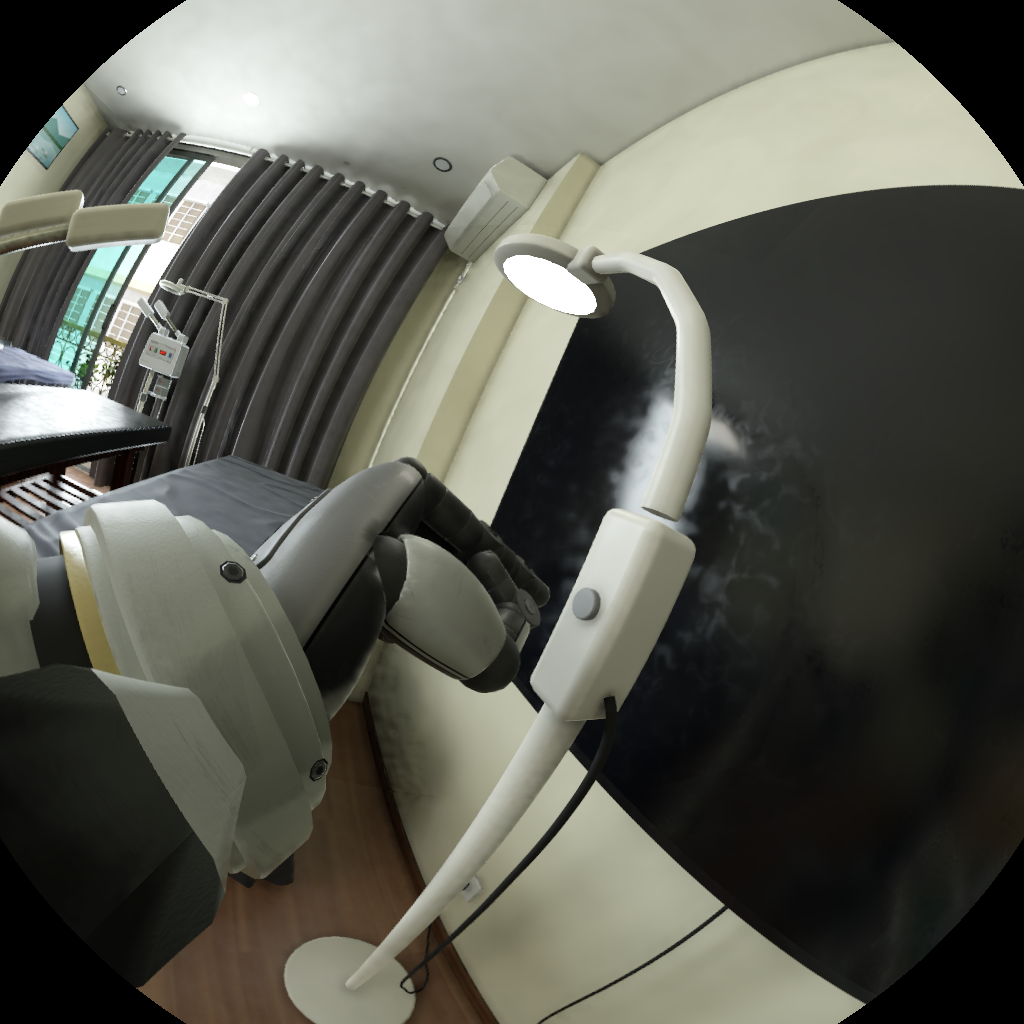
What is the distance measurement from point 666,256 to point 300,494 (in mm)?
1666

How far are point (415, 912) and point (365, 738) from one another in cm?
117.7

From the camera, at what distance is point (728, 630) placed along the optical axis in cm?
29.7

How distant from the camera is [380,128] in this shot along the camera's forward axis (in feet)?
4.045

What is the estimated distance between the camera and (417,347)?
2.524 meters

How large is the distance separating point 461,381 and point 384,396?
1506mm

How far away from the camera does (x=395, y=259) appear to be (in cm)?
206.3

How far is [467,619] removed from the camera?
0.080m

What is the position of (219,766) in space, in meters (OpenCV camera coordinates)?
(-0.022, 0.019, 0.017)

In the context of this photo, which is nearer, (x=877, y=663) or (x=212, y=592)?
(x=212, y=592)

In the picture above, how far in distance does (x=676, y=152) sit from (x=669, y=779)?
161.2cm

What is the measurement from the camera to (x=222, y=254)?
1.552m

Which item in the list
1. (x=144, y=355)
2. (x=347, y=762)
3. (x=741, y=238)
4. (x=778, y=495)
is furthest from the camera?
(x=144, y=355)

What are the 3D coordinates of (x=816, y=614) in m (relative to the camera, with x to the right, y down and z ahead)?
(0.261, 0.088, 0.229)

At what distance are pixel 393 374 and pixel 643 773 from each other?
2.747 meters

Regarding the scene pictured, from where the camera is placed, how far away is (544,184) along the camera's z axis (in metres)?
1.462

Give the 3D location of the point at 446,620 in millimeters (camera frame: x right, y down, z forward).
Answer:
(-14, 24, 77)

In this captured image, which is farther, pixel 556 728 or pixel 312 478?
pixel 312 478

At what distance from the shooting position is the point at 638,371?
532 mm

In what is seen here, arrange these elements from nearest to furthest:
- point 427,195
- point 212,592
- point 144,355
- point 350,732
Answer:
point 212,592 < point 350,732 < point 144,355 < point 427,195

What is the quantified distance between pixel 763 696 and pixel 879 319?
40.7 cm

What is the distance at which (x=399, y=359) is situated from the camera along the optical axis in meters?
2.487

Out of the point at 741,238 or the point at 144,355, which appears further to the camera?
the point at 144,355
